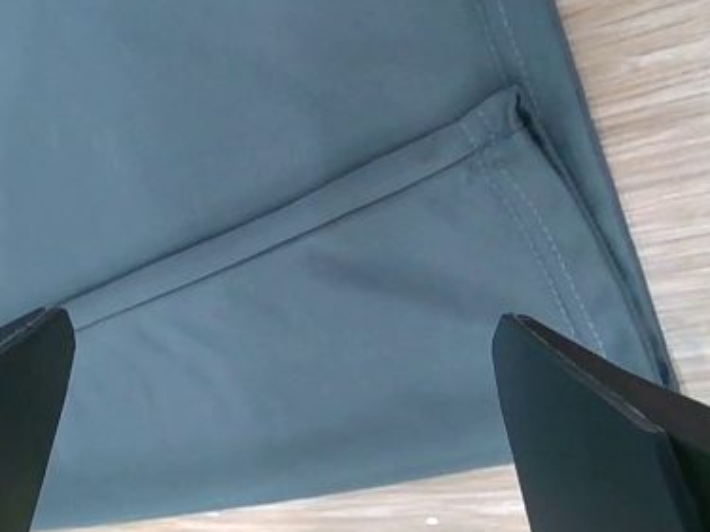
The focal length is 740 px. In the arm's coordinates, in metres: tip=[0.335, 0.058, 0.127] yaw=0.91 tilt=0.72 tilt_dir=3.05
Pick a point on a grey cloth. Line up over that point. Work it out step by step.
Grey cloth: at (129, 53)
Spot straight below the gripper: (425, 208)
Gap right in the image ≈ -0.113 m
Gap up in the image ≈ 0.048 m
Image right, in the arm's axes = (cos(yaw), sin(yaw)) = (cos(0.91), sin(0.91)) = (0.614, 0.790)
Image up, in the arm's axes = (-sin(yaw), cos(yaw)) = (-0.790, 0.614)
Move = gap right × image right + gap up × image up = -0.113 × (0.614, 0.790) + 0.048 × (-0.790, 0.614) = (-0.107, -0.060) m
Target = tip + move = (0.335, 0.058) + (-0.107, -0.060) = (0.228, -0.002) m
Distance to move = √((-0.107)² + (-0.060)²) = 0.123 m
Lined up before the move (within 0.02 m)? 0.123 ≥ 0.02, so no
